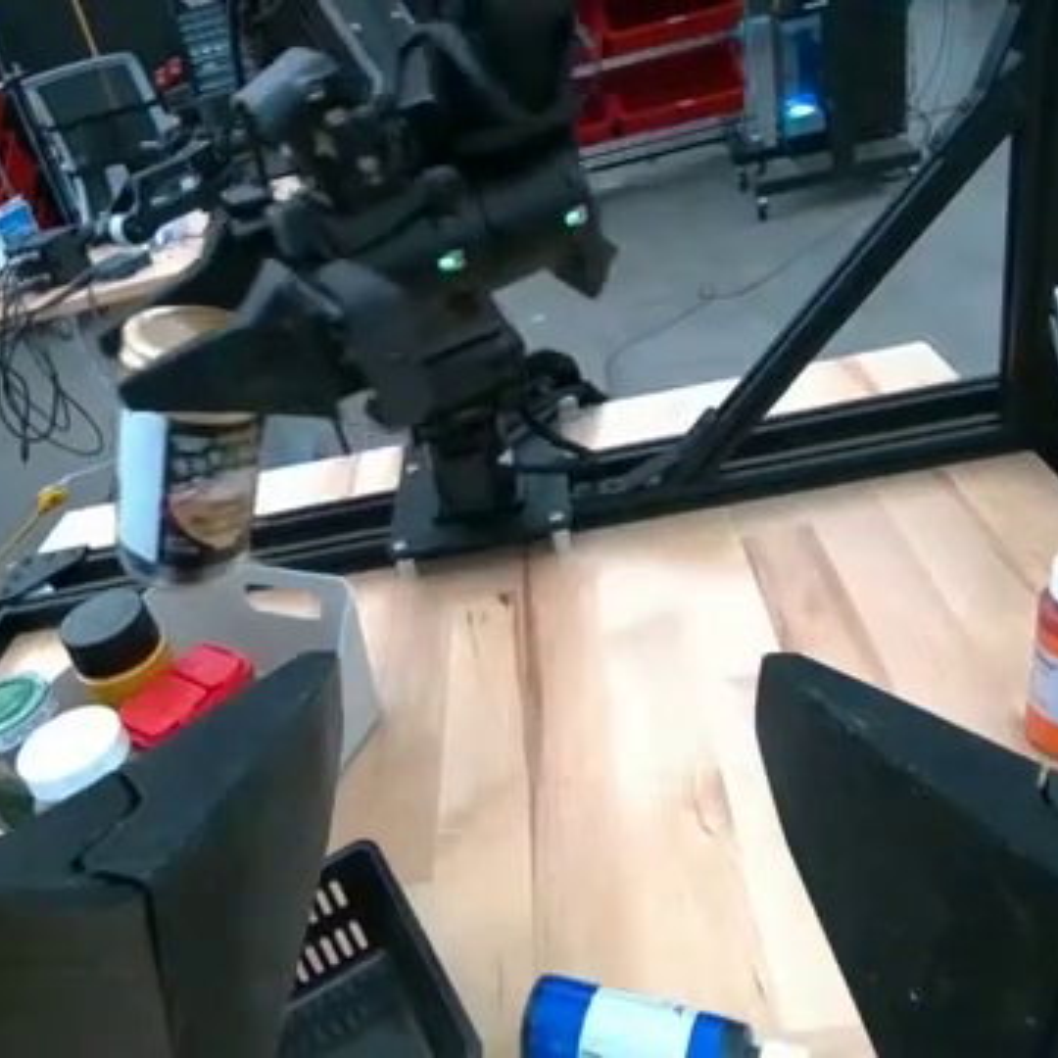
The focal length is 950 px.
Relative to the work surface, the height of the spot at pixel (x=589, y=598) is 0.0 centimetres.
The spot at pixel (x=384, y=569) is 0.0 centimetres above the work surface.
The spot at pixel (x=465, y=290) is 23.3 centimetres above the work surface.
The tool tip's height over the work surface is 28.4 centimetres.
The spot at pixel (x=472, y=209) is 26.3 centimetres above the work surface.
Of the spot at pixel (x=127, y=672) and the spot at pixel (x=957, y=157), the spot at pixel (x=957, y=157) is higher.
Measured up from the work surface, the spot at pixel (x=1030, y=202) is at 16.1 centimetres.
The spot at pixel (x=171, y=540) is 17.8 centimetres above the work surface.
